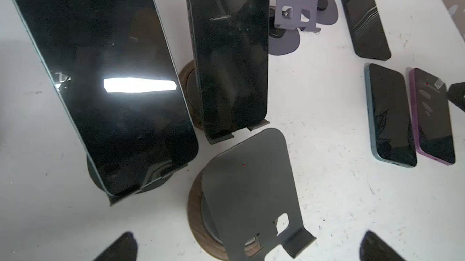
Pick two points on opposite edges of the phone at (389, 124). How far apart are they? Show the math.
Actual size ≈ 14.5 cm
Edge pixels: (382, 66), (395, 164)
Size in the image = √((395 - 382)² + (164 - 66)²) = 99 px
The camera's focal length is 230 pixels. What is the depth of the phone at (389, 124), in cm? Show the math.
Depth = focal length · actual size / size in the image = 230 · 14.5 / 99 = 33.7 cm
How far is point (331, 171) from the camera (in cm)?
28.4
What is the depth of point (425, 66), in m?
0.424
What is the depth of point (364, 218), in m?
0.274
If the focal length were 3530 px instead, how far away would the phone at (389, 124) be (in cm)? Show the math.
Depth = focal length · actual size / size in the image = 3530 · 14.5 / 99 = 517.0 cm
